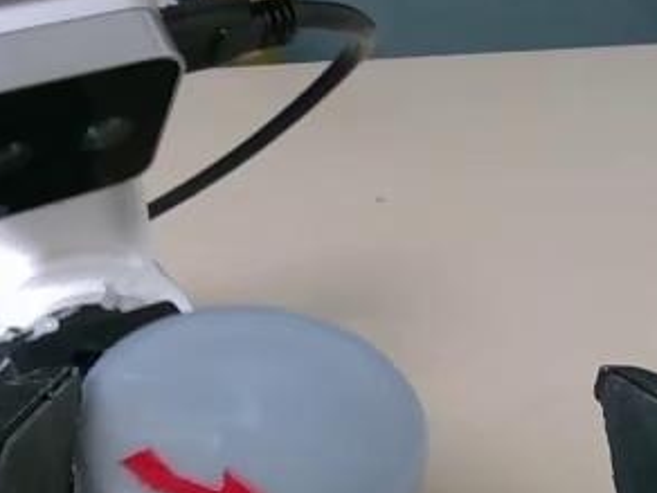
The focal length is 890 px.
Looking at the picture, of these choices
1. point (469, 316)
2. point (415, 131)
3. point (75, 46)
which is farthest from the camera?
point (415, 131)

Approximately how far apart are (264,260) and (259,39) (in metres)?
0.291

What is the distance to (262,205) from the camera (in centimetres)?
52.7

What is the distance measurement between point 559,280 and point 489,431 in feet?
0.397

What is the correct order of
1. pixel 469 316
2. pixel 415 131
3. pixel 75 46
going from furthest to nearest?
1. pixel 415 131
2. pixel 469 316
3. pixel 75 46

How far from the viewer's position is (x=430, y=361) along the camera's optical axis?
0.392 metres

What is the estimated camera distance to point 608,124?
0.612m

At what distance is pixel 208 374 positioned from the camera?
134mm

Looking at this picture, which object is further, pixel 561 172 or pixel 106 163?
pixel 561 172

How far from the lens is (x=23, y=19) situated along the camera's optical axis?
148 millimetres

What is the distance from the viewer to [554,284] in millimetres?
443

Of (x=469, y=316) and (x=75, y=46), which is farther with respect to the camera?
(x=469, y=316)

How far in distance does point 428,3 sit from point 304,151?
2.253ft

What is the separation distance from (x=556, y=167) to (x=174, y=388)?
1.508ft

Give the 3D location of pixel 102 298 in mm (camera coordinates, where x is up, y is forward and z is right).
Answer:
(-11, 180, -46)

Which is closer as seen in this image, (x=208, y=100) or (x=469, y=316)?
(x=469, y=316)

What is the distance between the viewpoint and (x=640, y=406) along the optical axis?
0.113 m

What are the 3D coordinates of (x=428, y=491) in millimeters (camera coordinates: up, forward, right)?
(-90, 322, 37)

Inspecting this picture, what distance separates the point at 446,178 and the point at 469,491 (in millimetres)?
262

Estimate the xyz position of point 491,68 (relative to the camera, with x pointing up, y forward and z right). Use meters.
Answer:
(0.136, 0.716, 0.125)

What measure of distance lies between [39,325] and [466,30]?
1.133m

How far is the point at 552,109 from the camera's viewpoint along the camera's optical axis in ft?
2.102

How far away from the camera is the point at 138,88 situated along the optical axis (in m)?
0.156
